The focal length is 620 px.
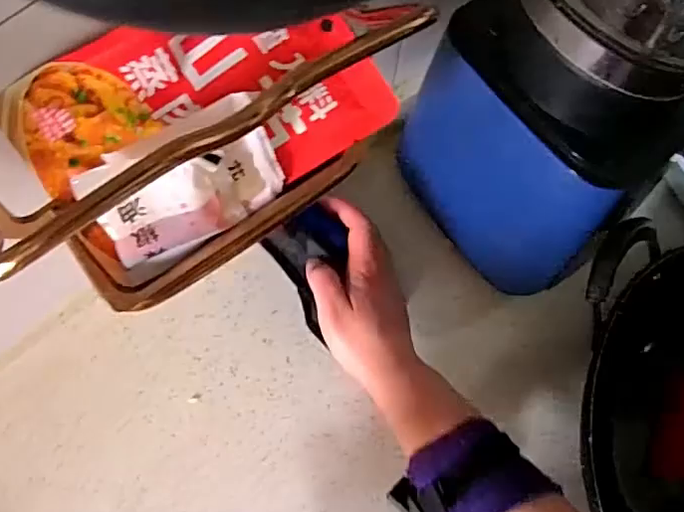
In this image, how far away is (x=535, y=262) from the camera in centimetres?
47.9

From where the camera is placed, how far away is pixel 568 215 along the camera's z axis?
41.4cm

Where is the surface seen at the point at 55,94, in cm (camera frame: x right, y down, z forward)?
(-13.8, -8.5, 27.6)

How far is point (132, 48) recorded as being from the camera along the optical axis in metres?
0.278

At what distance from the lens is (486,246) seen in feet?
1.670

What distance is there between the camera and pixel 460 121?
43.4 cm

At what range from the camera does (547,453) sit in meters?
0.484

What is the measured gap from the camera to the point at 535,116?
1.261ft

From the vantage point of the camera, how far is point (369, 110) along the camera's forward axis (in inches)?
13.03

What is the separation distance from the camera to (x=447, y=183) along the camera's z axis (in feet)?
1.601

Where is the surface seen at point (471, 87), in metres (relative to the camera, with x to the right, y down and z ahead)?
(0.092, -0.117, 0.408)
